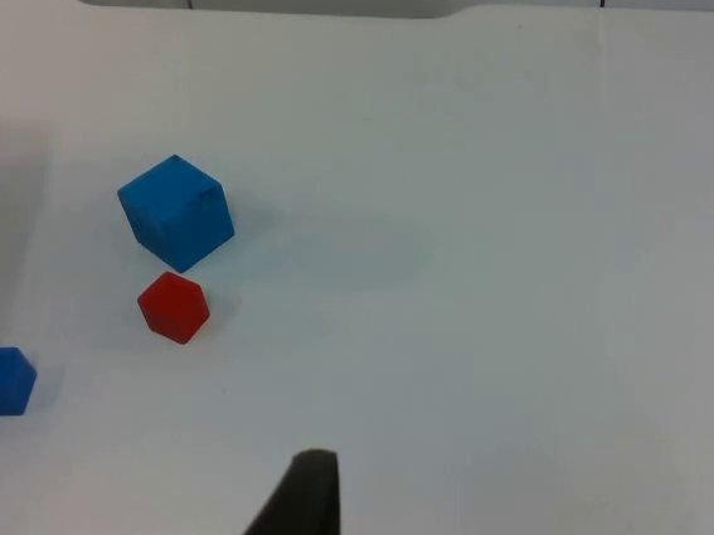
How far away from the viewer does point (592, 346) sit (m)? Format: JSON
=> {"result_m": 0.465}
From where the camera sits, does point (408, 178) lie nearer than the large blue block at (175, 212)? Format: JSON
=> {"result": false}
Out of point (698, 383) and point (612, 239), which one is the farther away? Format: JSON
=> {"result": "point (612, 239)"}
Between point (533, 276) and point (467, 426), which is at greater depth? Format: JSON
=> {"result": "point (533, 276)"}
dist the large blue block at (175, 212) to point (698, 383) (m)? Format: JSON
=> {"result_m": 0.333}
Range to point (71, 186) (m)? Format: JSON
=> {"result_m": 0.591}
